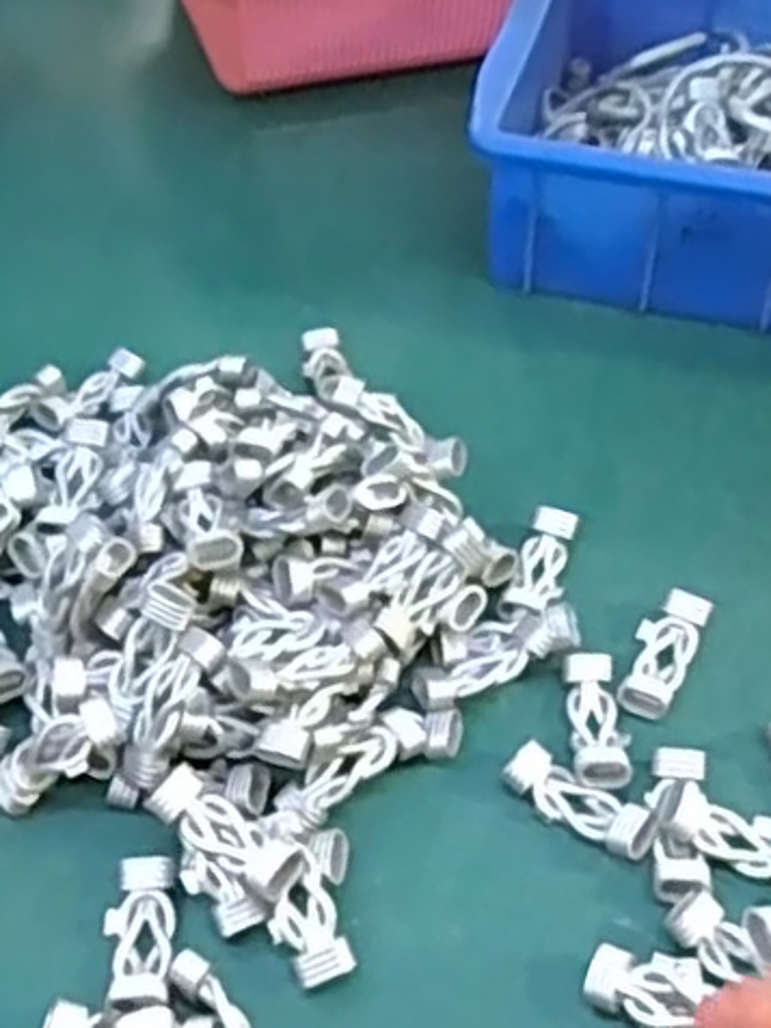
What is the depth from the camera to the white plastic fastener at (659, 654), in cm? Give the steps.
Edge pixels: (687, 591), (637, 716)
True size across the view ≈ 4.2 cm
Size in the image = √((687 - 637)² + (716 - 591)²) = 135 px
Focal length ≈ 1260 px
Distance = focal length × true size / size in the image = 1260 × 4.2 / 135 = 39.2 cm
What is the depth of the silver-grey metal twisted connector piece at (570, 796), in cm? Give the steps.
Edge pixels: (508, 762), (651, 846)
True size across the view ≈ 4.7 cm
Size in the image = √((651 - 508)² + (846 - 762)²) = 166 px
Distance = focal length × true size / size in the image = 1260 × 4.7 / 166 = 35.7 cm
